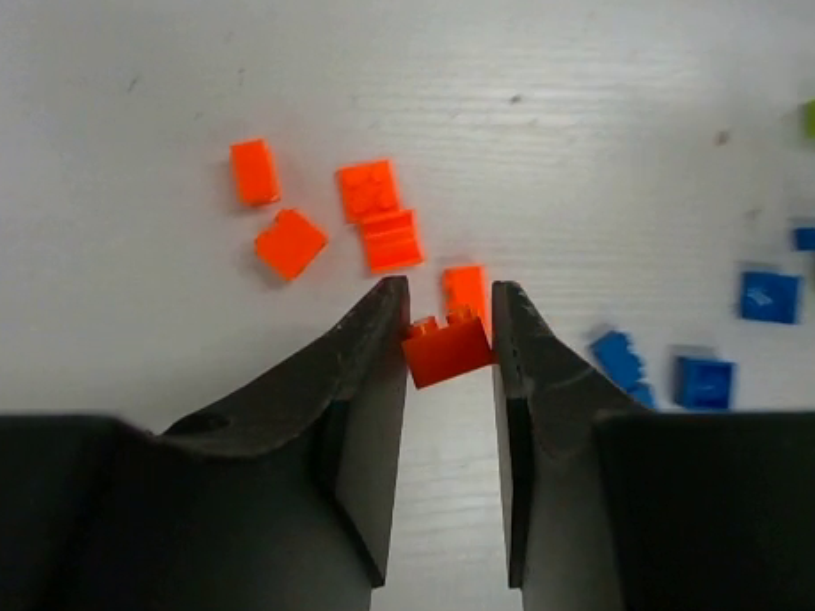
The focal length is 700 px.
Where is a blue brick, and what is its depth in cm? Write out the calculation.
Pixel: (620, 365)
Edge pixels: (604, 334), (635, 386)
Apparent size = sqrt((635 - 604)**2 + (386 - 334)**2) = 61 px
Real size ~ 1.8 cm
Distance = focal length * real size / apparent size = 700 * 1.8 / 61 = 20.7 cm
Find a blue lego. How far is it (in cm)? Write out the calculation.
Pixel: (771, 293)
Edge pixels: (741, 294), (799, 300)
Apparent size = sqrt((799 - 741)**2 + (300 - 294)**2) = 58 px
Real size ~ 1.8 cm
Distance = focal length * real size / apparent size = 700 * 1.8 / 58 = 21.7 cm
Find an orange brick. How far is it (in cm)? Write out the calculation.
Pixel: (368, 190)
Edge pixels: (341, 197), (394, 184)
Apparent size = sqrt((394 - 341)**2 + (197 - 184)**2) = 55 px
Real size ~ 1.6 cm
Distance = focal length * real size / apparent size = 700 * 1.6 / 55 = 20.4 cm
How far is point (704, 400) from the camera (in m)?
0.215
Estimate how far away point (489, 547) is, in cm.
20.6
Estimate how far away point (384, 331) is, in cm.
11.6
